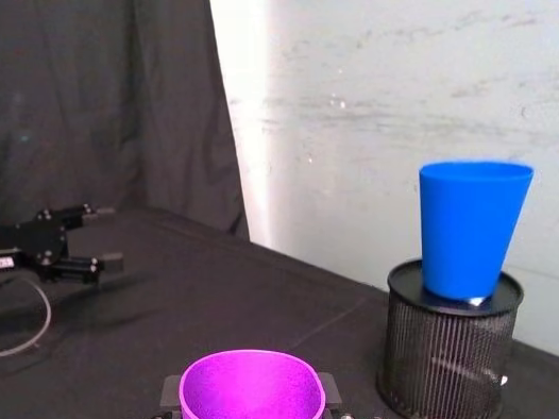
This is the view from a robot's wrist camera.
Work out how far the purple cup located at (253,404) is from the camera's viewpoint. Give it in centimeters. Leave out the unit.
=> 17.1
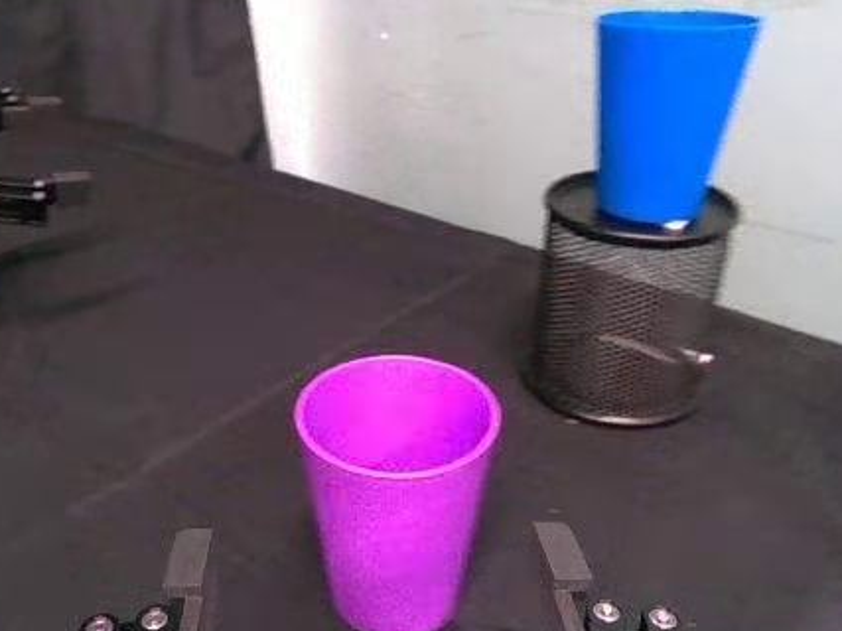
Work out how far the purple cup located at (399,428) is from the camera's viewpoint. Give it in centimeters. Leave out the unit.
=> 28.3
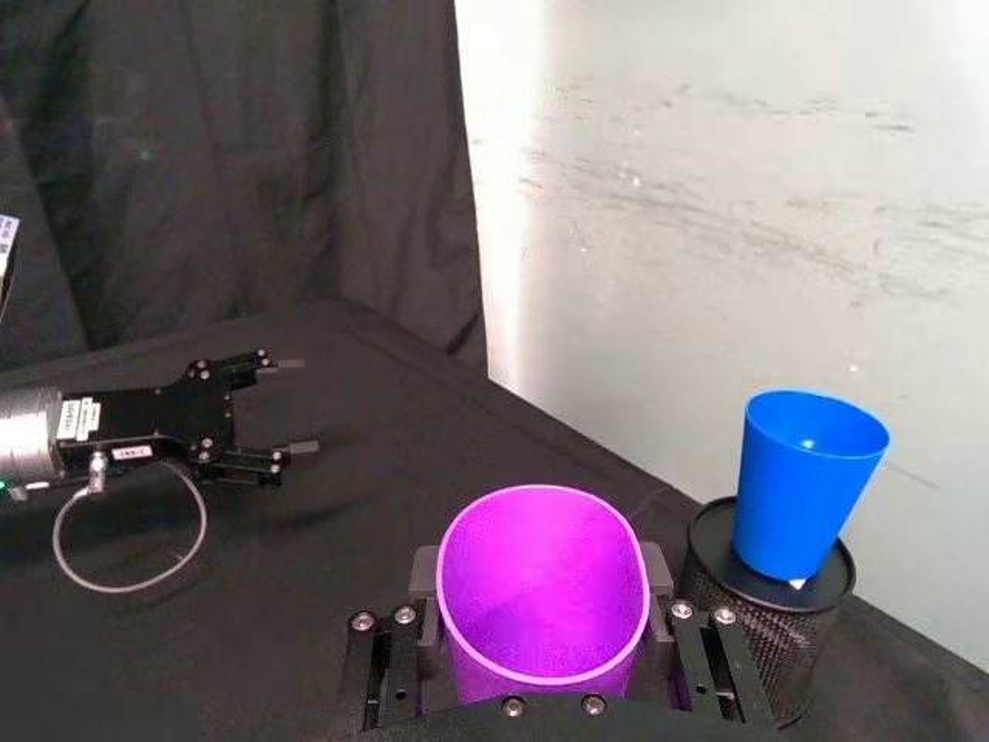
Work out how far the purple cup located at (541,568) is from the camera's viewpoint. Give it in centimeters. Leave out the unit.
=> 17.0
